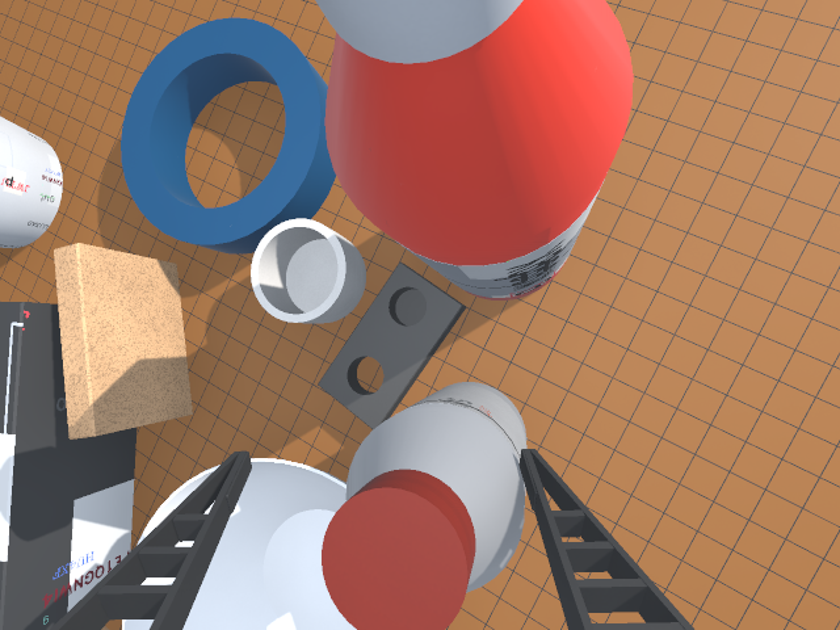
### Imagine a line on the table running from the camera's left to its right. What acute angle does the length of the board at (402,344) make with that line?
55°

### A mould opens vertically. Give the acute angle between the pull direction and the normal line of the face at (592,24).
61°

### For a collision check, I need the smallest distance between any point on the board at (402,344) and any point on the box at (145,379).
0.079 m

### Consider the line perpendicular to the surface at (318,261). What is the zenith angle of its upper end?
0°

